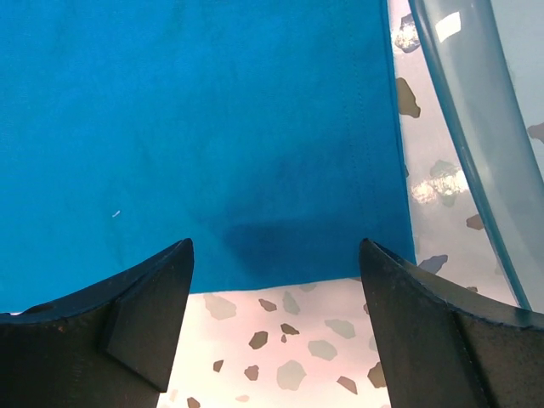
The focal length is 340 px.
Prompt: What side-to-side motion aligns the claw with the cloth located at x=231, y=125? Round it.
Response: Roughly 2 cm to the left for the cloth located at x=231, y=125.

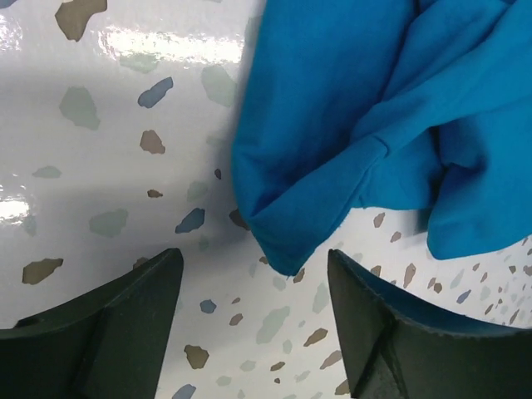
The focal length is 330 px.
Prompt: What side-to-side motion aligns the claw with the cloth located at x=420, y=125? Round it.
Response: Roughly 7 cm to the right for the cloth located at x=420, y=125.

